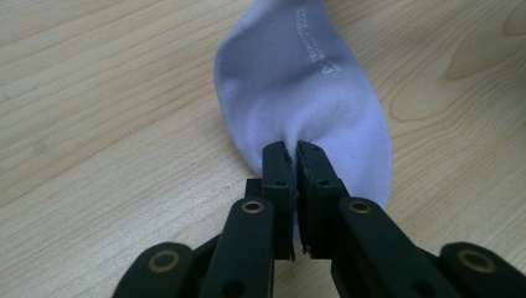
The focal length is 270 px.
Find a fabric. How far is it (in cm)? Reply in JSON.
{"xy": [297, 94], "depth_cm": 10.1}
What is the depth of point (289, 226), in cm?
7.4
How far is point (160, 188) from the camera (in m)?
0.109
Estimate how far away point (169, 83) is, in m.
0.126
